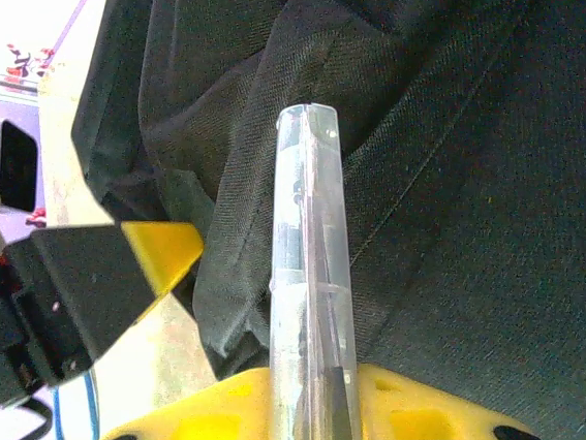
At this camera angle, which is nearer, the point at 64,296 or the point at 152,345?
the point at 64,296

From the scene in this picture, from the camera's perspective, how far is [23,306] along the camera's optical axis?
165 millimetres

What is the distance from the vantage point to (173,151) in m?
0.277

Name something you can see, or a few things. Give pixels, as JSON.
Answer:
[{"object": "translucent pencil case", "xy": [305, 239]}]

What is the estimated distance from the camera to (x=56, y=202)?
62.0cm

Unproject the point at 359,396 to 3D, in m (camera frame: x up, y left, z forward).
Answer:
(-0.033, -0.012, 0.073)

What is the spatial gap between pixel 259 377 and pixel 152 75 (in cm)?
27.7

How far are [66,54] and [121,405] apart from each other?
1.585 feet

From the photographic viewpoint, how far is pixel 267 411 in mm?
70

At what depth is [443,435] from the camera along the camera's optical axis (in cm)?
6.3

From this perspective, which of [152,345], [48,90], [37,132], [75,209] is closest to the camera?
[152,345]

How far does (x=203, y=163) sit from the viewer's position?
26.3 cm

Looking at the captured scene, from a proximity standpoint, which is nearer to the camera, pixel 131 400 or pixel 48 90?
pixel 131 400

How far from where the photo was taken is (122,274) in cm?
17.1

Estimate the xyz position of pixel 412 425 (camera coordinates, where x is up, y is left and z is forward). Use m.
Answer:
(-0.036, -0.021, 0.068)

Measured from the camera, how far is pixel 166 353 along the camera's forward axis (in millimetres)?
377

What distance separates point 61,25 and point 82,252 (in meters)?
0.579

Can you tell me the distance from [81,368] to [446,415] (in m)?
0.156
